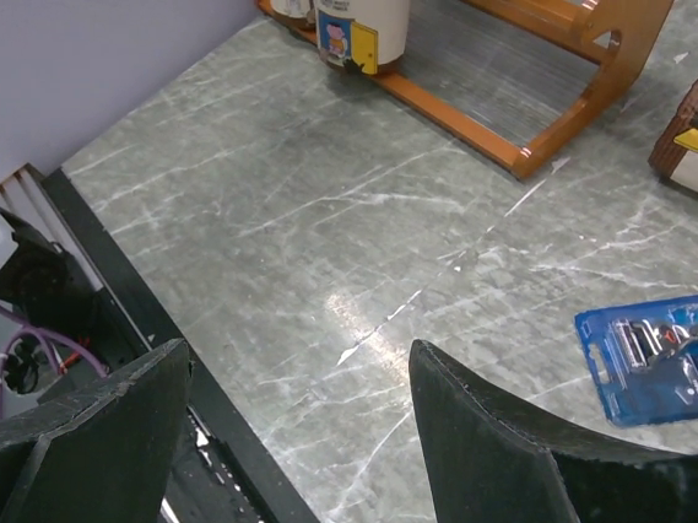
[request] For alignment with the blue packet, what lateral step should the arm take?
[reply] 277 mm to the right
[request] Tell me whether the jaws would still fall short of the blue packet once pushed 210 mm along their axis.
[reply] no
